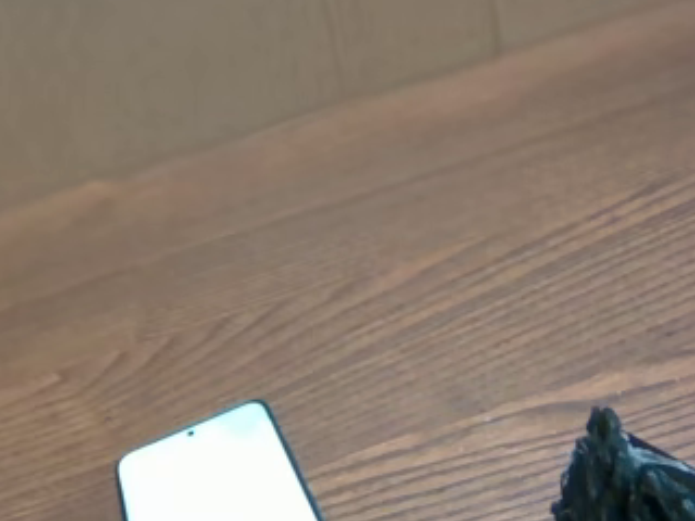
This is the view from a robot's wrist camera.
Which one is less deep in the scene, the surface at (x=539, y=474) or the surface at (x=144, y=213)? surface at (x=539, y=474)
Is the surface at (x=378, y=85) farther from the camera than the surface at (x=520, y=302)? Yes
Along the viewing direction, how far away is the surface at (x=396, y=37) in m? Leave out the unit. 0.621
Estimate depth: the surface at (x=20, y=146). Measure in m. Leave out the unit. 0.570
